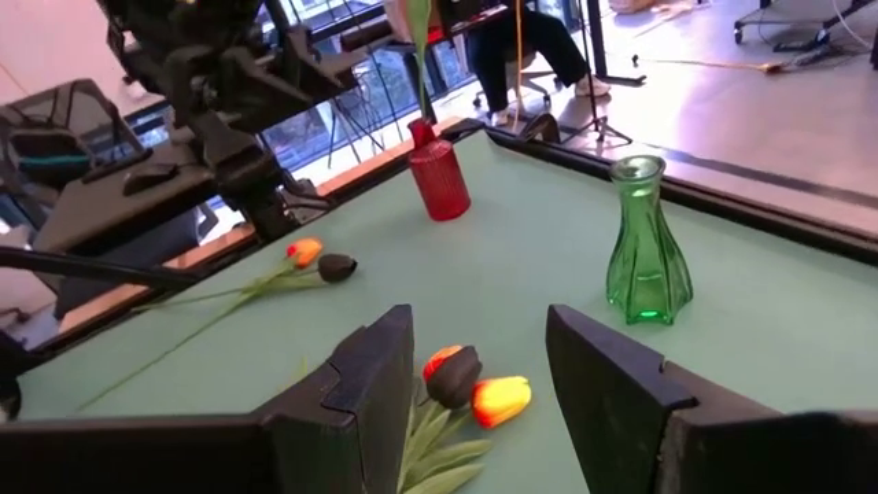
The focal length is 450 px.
(1) Would it be a mistake to say the orange flower at pixel x=501, y=395 is farther from the camera than the red vase?
A: yes
B: no
Solution: A
(2) To make 'the orange flower at pixel x=501, y=395 is ___ the camera than the red vase' false, which would you put in the blank, farther from or closer to?
A: farther from
B: closer to
Solution: A
(3) Which of the red vase or the orange flower at pixel x=501, y=395 has the larger y coordinate if y increases upward in the image?
A: the red vase
B: the orange flower
Solution: A
(4) If a gradient fades the image to black at its bottom edge, which of the orange flower at pixel x=501, y=395 or the red vase would be dimmed more?
A: the red vase
B: the orange flower
Solution: B
